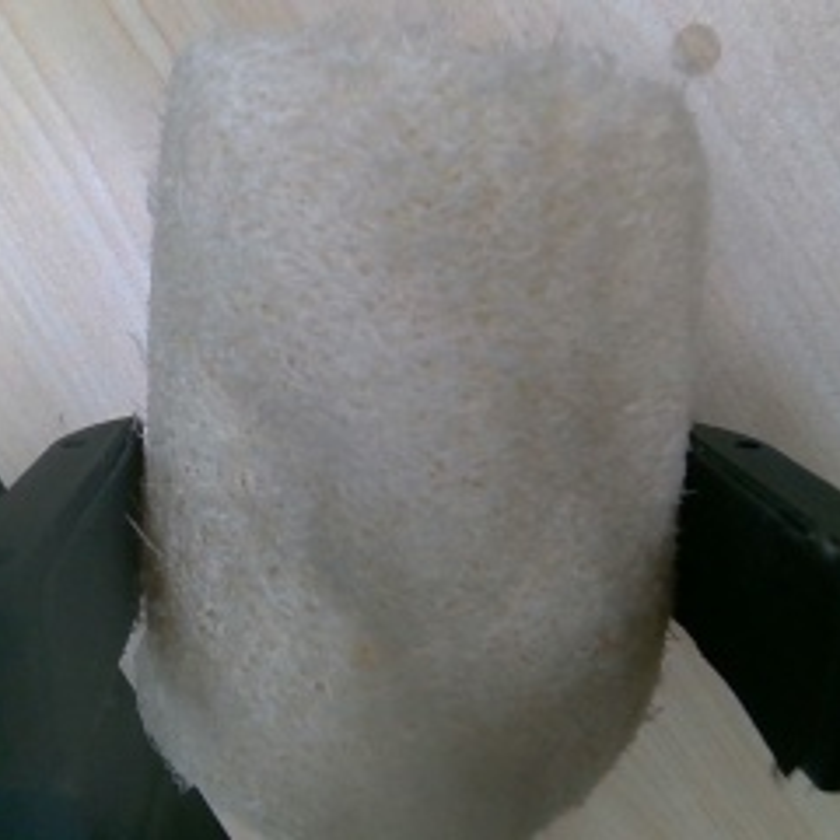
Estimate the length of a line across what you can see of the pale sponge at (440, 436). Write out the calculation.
True size ≈ 5.6 cm
Opposite edges: (146, 421), (685, 449)
Size in the image = √((685 − 146)² + (449 − 421)²) = 540 px
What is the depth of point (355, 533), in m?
0.071
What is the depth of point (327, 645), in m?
0.074
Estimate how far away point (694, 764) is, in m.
0.125
